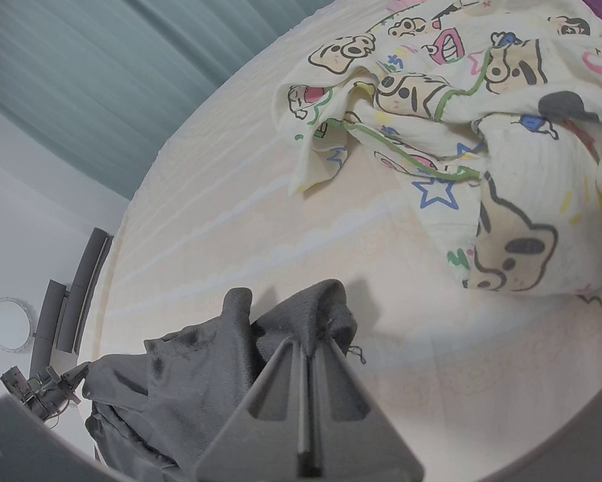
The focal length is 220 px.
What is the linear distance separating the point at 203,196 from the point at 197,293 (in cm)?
15.8

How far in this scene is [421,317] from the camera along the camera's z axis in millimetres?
90

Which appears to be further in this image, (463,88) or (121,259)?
(121,259)

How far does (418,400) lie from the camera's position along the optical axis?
0.077 metres

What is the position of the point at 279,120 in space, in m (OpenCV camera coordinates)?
(-0.017, -0.092, 0.151)

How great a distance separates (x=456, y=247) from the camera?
0.272ft

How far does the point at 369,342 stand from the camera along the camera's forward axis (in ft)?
0.327

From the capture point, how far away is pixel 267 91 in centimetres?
36.6

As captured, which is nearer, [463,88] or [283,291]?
[463,88]

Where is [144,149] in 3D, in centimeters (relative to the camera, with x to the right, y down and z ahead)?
(-140.6, -79.2, 157.1)

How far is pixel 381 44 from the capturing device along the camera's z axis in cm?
10.7

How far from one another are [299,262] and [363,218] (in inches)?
2.04

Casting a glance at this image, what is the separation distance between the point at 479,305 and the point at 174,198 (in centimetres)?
49.2

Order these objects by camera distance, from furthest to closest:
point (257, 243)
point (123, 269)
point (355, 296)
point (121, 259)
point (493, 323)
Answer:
1. point (121, 259)
2. point (123, 269)
3. point (257, 243)
4. point (355, 296)
5. point (493, 323)

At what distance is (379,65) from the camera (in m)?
0.103

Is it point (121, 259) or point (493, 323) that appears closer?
point (493, 323)

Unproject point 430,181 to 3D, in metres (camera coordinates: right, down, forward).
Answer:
(0.071, -0.031, 0.105)

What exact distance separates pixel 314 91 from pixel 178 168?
521mm

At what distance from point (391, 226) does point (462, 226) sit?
38 millimetres

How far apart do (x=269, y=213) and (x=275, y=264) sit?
0.053 m

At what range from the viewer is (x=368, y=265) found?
4.59 inches

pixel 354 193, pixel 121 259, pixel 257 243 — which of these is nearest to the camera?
pixel 354 193

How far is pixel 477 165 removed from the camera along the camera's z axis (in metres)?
0.084
